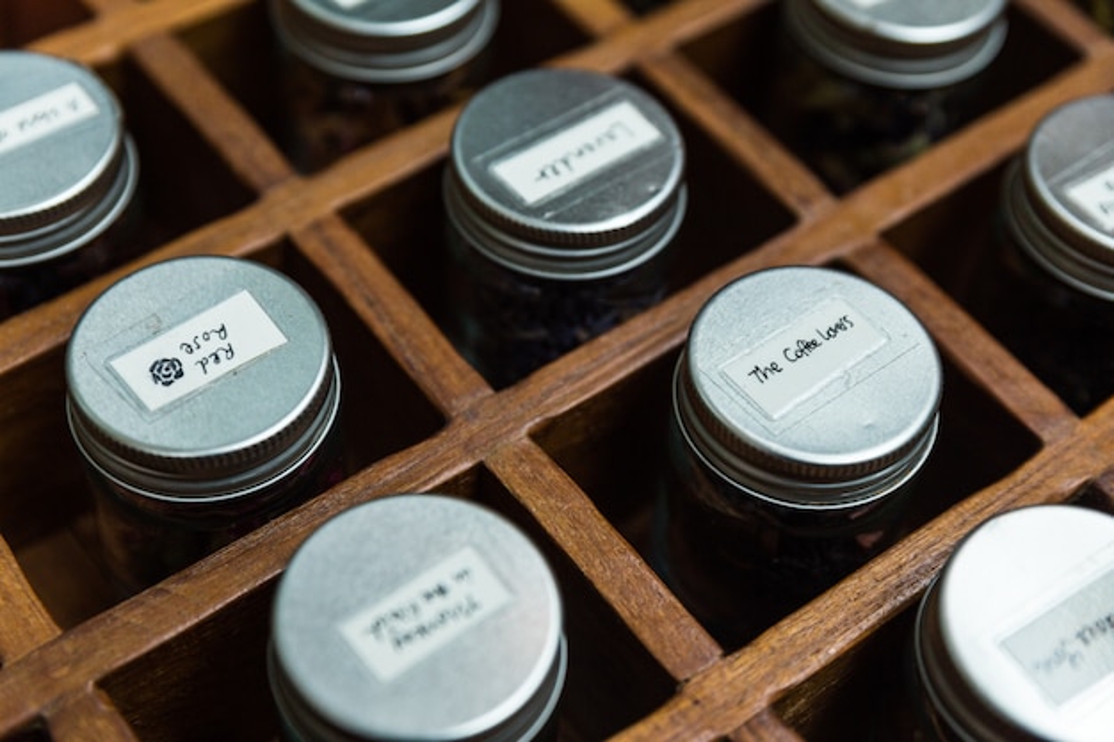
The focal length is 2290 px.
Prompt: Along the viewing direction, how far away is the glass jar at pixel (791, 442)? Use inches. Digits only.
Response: 15.8

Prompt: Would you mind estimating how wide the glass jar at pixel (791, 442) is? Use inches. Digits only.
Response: 1.8

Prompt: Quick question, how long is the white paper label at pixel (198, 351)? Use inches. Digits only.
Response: 1.1

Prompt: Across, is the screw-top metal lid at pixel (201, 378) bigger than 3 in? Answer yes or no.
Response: No.

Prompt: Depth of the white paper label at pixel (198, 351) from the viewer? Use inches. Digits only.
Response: 16.1

